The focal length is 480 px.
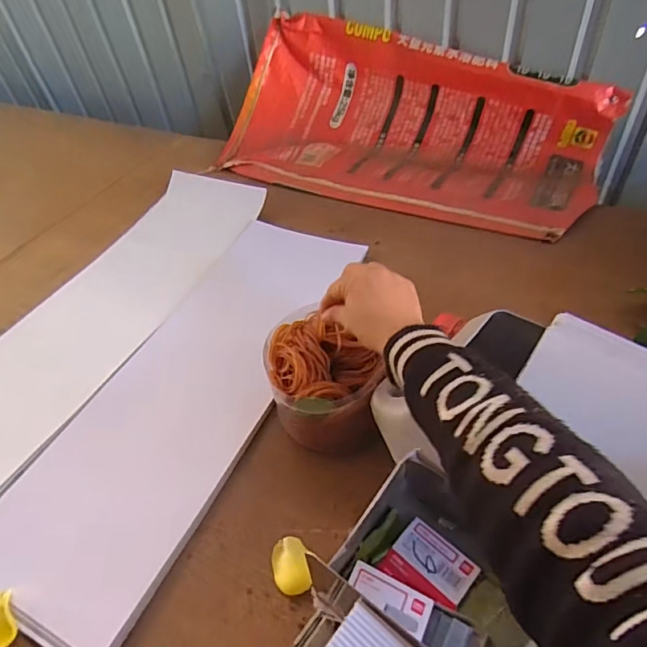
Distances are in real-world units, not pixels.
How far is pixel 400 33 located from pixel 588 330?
719 millimetres

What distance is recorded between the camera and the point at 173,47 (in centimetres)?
120.6

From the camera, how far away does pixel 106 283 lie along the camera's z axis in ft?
2.527

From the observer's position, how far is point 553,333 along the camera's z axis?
0.463 metres

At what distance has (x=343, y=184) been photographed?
0.891 metres

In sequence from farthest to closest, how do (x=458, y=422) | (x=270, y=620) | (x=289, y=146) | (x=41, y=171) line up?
(x=41, y=171) → (x=289, y=146) → (x=270, y=620) → (x=458, y=422)

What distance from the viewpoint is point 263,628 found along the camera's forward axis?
42.1cm

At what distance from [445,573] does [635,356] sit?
255mm

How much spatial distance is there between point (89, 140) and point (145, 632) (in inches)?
45.61

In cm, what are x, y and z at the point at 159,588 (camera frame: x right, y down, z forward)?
(-15.4, 24.8, 44.9)

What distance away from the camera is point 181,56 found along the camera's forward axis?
121.3 centimetres

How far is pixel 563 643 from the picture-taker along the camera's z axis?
217 mm

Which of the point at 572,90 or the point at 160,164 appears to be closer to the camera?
the point at 572,90

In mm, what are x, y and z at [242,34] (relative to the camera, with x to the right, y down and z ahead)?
(-182, -645, 1079)

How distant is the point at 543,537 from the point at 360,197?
709mm

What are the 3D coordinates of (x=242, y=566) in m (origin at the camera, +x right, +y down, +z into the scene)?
(-0.078, 0.232, 0.459)

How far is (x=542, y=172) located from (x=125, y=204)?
79.2 cm

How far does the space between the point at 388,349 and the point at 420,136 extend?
2.442 ft

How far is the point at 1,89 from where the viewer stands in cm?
159.2

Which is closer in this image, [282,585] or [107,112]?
[282,585]

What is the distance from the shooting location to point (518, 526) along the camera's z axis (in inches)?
9.81

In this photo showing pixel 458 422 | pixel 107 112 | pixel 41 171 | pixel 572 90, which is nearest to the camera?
pixel 458 422

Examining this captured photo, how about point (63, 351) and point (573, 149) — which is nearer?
point (63, 351)
